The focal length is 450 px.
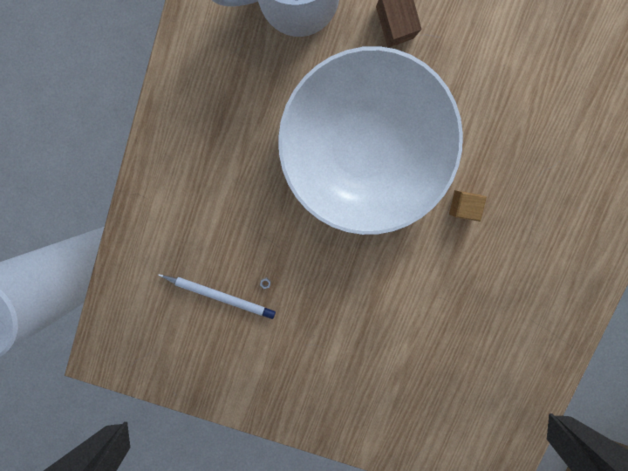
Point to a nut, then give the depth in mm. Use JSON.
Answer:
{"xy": [265, 286], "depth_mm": 448}

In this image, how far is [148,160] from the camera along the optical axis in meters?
0.429

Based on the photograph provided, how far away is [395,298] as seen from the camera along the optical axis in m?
0.453

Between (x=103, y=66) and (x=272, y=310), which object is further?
(x=103, y=66)

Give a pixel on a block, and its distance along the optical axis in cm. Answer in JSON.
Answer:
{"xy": [467, 206], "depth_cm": 41.2}

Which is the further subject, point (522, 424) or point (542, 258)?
point (522, 424)

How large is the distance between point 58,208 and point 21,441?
77.8 centimetres

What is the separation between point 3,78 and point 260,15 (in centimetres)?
118.5

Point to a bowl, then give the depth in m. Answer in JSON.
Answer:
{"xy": [370, 140], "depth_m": 0.421}

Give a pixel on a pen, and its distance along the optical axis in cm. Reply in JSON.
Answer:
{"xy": [221, 296], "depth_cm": 44.4}

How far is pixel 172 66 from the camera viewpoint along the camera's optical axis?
0.414 metres

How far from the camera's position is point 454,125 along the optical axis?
1.254 ft

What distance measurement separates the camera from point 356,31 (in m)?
0.408

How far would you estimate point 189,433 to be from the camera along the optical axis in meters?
1.427

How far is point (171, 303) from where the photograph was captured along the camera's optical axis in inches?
17.89

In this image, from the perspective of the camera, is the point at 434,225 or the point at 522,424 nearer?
the point at 434,225

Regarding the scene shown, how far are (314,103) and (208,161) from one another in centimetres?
11.6

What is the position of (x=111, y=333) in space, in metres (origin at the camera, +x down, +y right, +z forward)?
(0.101, -0.209, 0.460)

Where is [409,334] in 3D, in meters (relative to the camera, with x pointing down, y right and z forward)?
(0.102, 0.099, 0.460)

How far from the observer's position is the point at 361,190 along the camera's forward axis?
0.429 metres

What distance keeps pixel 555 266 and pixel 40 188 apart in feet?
4.408
